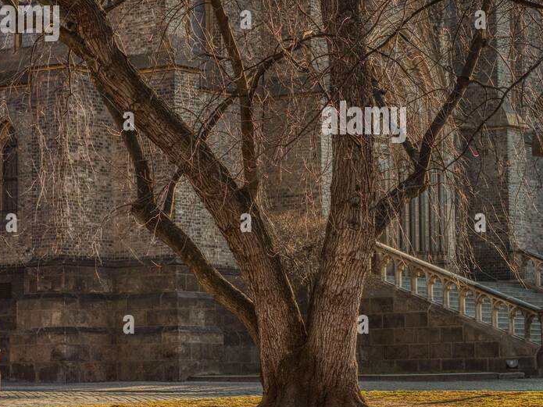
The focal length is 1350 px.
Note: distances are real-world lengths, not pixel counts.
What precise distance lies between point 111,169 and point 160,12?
3.51 metres

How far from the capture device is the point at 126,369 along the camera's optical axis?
2780 cm

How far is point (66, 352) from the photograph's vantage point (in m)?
27.2

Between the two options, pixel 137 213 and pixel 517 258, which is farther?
pixel 517 258

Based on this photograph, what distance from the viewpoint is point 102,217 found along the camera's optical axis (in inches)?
1102

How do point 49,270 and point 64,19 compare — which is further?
point 49,270

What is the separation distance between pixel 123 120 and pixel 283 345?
10.7 ft

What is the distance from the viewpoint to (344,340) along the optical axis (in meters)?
15.9

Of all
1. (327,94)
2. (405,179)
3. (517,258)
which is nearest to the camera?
(327,94)

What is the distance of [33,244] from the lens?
28.1 meters

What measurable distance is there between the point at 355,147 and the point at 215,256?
44.5 ft

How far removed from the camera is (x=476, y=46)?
16.4m

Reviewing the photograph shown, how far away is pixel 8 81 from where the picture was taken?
28260 mm

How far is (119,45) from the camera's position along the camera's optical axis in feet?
51.1

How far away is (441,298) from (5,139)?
32.9 ft

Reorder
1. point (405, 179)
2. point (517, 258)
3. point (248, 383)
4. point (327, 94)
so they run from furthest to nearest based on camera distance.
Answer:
point (517, 258) > point (248, 383) > point (405, 179) > point (327, 94)

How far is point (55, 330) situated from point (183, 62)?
6003 millimetres

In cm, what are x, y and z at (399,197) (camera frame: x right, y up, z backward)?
(157, 8, -1648)

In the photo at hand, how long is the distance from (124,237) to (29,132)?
3.13m

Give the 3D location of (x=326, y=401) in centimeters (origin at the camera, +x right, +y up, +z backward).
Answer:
(64, -231, -1578)

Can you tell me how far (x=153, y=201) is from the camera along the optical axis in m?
16.1

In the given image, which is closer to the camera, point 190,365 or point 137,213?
point 137,213

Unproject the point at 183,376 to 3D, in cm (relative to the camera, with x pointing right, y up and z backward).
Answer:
(-175, -345, -2717)
